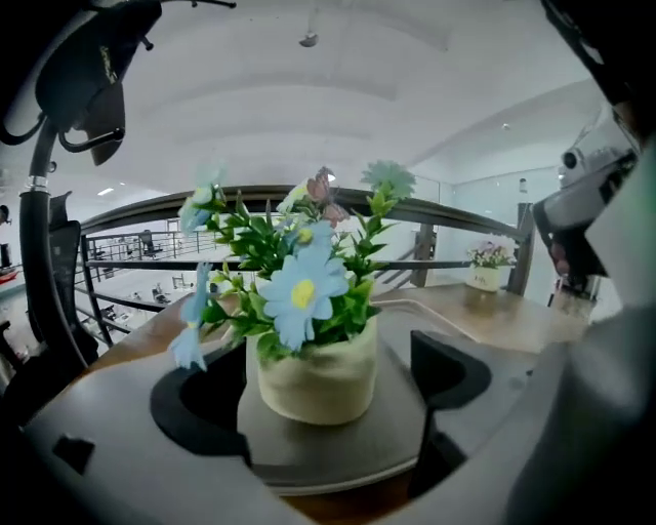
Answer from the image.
The point at (232,198) sits 37.7cm from the camera.
For the point at (374,401) versus the point at (442,224), the deeper object is the point at (442,224).
The point at (278,190) appears at a camera distance of 39.7cm.
